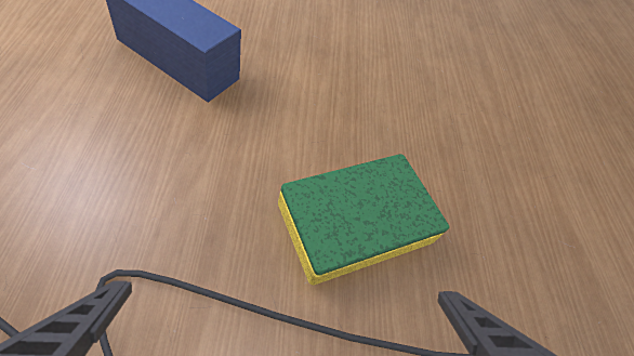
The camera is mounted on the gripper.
Vertical direction from the gripper axis to the block at (x=174, y=34) in wrist view: up
the sponge at (x=358, y=216) offset from the fingertips along pointing direction (cm): 11.4
L/R offset from the gripper to the sponge at (x=358, y=216) (cm): right: 4.5
